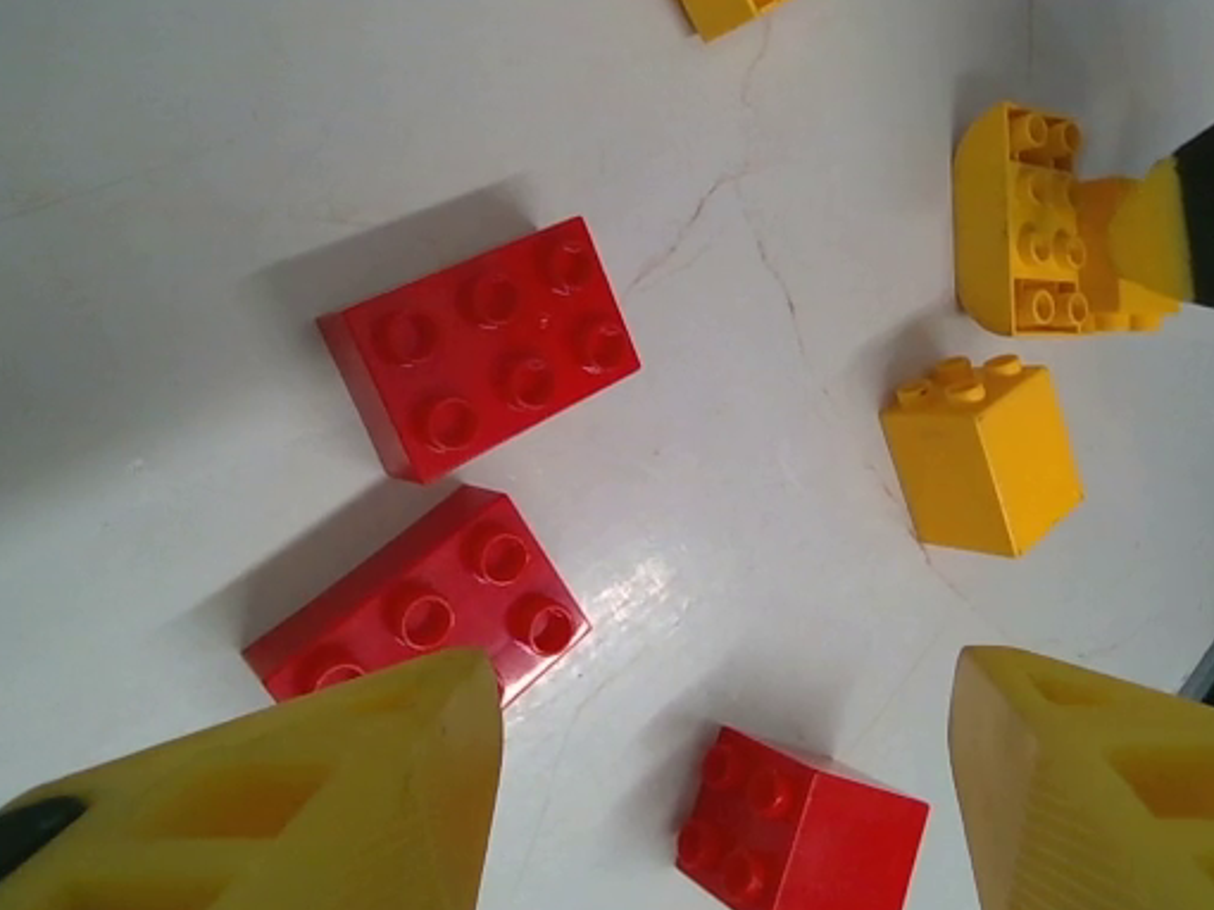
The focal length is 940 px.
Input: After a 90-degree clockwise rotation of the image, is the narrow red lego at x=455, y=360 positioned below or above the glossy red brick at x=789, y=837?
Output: above
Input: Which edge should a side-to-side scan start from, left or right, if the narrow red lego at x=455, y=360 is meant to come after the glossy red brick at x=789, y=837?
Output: right
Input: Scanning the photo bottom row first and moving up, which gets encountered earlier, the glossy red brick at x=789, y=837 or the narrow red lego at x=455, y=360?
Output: the glossy red brick
